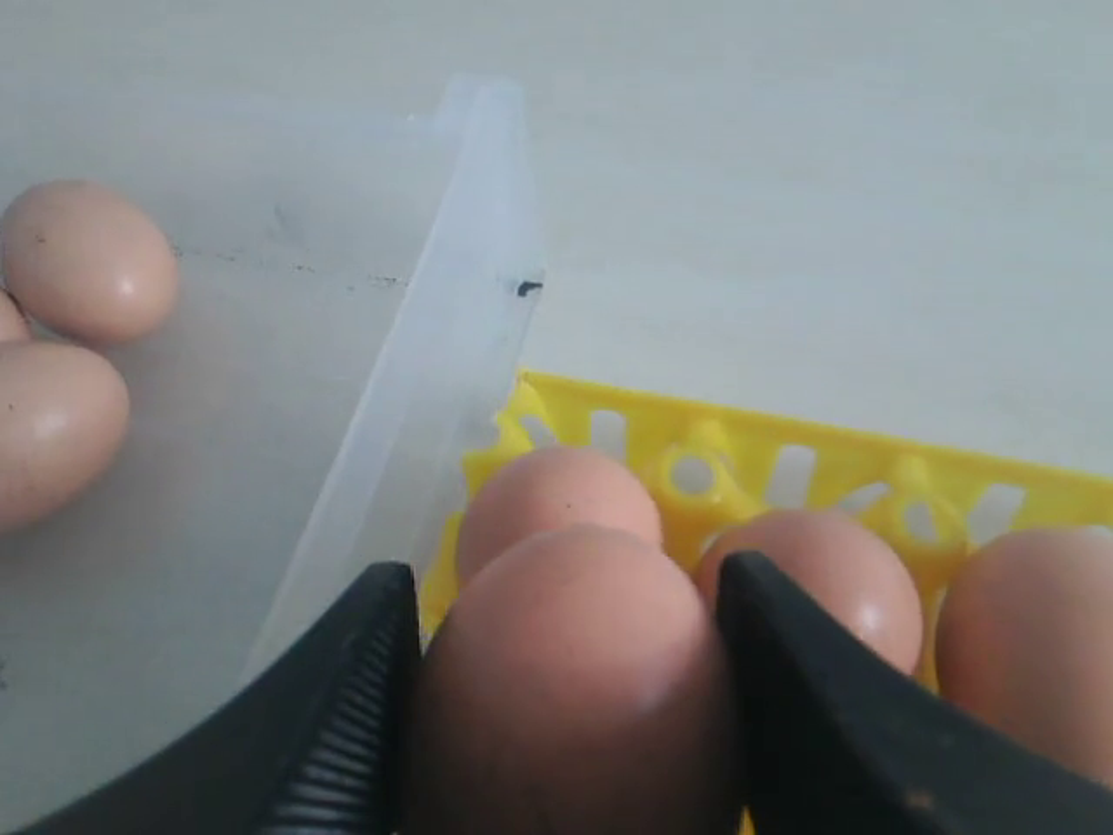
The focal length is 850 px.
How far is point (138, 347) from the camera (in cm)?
26.5
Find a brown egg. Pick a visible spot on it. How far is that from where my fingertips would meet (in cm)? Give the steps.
Where the fingertips would meet: pixel (564, 624), depth ≈ 12.0 cm
Brown egg: pixel (574, 703), depth ≈ 9.0 cm
Ahead = object depth − fingertip depth = 9.0 − 12.0 = -3.0 cm
Right of the fingertips ≈ 0.1 cm
Down from the fingertips ≈ 0.0 cm
Distance = √(ahead² + right² + down²) = √((-3.0)² + 0.1² + 0.0²) = 3.0 cm
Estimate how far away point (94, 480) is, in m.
0.22
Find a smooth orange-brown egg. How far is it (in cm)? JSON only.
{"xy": [1026, 616], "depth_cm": 14.5}
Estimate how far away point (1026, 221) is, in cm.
28.1
